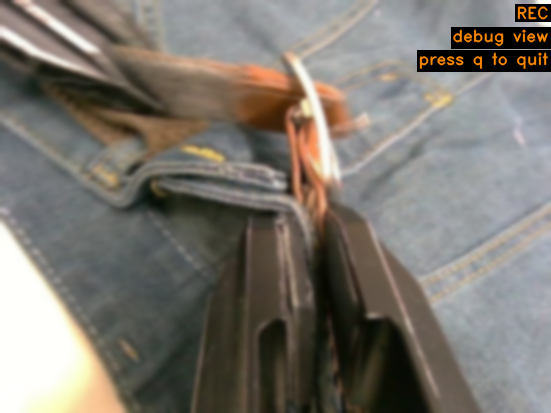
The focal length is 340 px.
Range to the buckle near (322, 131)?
The camera is 3.7 inches from the buckle near (322, 131).
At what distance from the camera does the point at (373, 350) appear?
Maybe 2.4 inches.
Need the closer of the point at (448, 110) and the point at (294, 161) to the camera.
The point at (294, 161), by the look of it.
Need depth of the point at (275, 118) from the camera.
Maybe 4.1 inches.
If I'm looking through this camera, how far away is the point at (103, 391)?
3.9 inches.
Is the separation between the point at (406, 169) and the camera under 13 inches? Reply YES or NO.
YES
